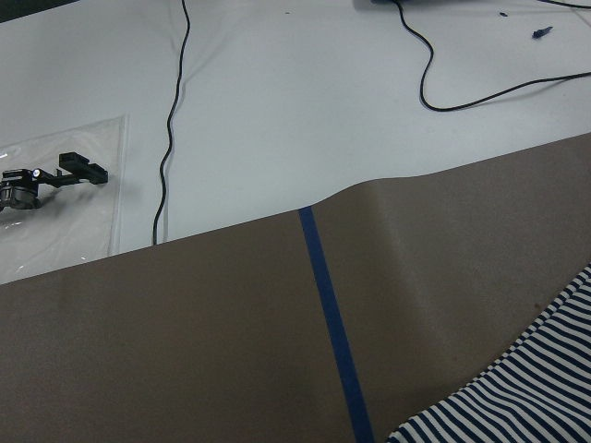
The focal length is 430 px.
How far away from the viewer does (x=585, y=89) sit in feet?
1.599

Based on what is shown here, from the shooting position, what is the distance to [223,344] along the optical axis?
28.0cm

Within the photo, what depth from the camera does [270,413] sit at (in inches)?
9.92

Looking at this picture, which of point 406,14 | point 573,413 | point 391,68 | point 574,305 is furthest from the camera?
point 406,14

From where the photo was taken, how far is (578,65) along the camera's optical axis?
510mm

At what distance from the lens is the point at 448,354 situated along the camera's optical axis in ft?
0.830

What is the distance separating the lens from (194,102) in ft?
1.926

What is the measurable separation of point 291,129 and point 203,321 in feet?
0.998

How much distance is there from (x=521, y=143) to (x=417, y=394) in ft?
1.090

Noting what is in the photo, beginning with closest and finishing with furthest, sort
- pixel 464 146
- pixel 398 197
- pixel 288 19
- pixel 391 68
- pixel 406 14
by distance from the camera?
pixel 398 197 → pixel 464 146 → pixel 391 68 → pixel 406 14 → pixel 288 19

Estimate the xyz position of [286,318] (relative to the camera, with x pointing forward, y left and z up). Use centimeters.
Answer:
(28.2, 0.6, -6.2)

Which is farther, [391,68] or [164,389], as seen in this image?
[391,68]

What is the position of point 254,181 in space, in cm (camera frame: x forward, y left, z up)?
(49.1, 4.8, 4.9)

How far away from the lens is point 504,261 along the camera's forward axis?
27.9 cm

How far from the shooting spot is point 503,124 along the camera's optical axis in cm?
47.9

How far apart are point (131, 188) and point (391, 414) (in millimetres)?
402

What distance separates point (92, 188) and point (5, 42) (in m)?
0.471

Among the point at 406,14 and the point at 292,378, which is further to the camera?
the point at 406,14

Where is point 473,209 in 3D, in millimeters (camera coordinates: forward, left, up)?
(304, -125, 11)

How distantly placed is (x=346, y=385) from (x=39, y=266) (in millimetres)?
385

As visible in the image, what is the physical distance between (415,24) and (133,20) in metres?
0.472

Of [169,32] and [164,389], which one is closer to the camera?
[164,389]

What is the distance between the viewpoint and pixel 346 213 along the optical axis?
0.317 meters
